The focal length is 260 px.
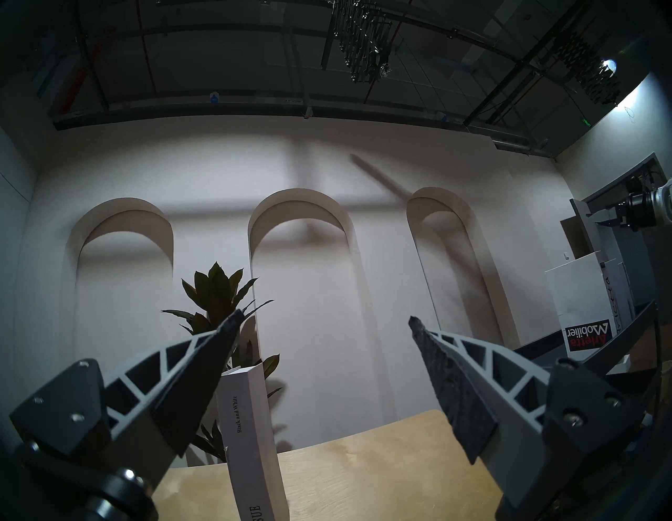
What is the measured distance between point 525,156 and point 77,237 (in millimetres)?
5241

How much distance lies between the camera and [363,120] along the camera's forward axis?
96.22 inches

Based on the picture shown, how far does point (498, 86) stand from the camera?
204.5cm

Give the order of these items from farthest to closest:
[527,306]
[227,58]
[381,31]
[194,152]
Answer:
[227,58] → [527,306] → [194,152] → [381,31]

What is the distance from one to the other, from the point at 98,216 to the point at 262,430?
2154mm

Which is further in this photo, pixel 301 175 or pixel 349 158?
pixel 349 158

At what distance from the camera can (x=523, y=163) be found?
3.256 meters

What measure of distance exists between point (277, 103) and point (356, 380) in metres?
2.389

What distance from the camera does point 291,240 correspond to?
2031 millimetres

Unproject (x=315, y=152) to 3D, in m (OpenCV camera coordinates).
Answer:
(-0.118, -0.905, 2.152)

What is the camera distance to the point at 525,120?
4538mm

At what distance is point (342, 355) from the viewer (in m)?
1.809

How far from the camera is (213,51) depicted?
9.604 ft

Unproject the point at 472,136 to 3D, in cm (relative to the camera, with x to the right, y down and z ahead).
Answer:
(170.1, -144.3, 281.2)

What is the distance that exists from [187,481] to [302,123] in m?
2.475

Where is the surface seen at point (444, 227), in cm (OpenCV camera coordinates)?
(113.8, -30.5, 245.2)

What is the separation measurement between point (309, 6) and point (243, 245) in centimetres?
324.8

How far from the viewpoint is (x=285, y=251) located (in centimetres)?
198.6

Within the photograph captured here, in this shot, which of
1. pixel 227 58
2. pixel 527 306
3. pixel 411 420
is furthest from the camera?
pixel 227 58

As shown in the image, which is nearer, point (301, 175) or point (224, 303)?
point (224, 303)

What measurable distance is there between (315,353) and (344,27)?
6.484 feet

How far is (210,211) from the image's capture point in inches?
68.93
